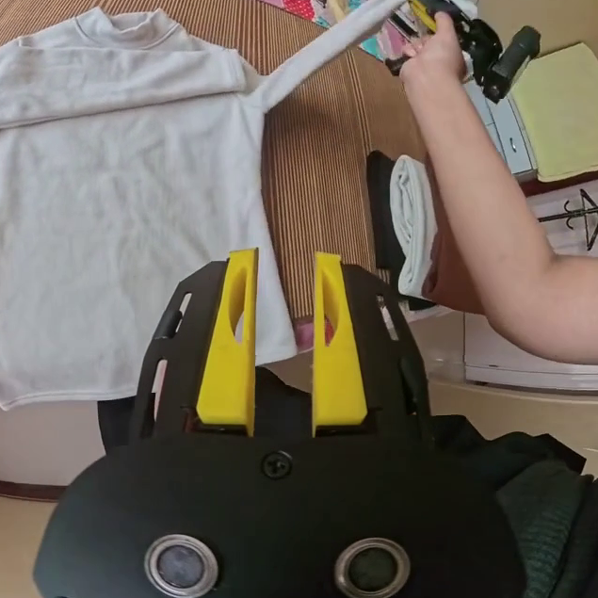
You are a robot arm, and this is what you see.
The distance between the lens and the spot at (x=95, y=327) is 283 millimetres.
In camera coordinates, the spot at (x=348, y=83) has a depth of 563 millimetres.
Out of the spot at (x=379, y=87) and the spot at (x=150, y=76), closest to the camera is the spot at (x=150, y=76).
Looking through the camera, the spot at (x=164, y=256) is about 339 millimetres away.
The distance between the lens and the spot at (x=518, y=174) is 1372 millimetres.
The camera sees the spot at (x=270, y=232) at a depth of 447 millimetres.
